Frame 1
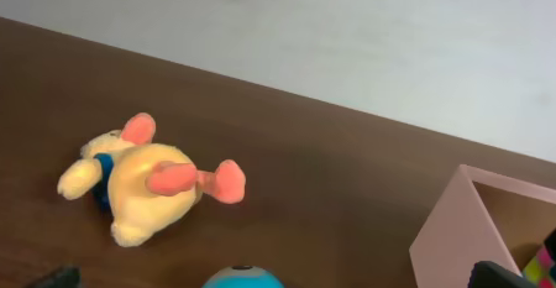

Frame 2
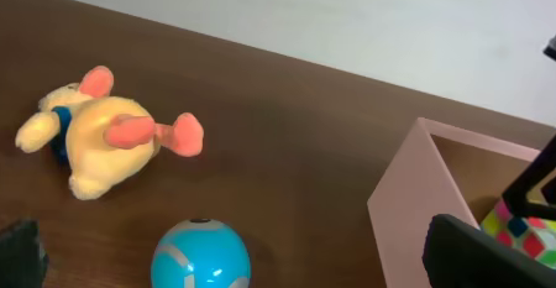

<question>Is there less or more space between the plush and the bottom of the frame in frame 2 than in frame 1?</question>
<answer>more</answer>
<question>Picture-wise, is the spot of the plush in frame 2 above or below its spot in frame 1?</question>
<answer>above</answer>
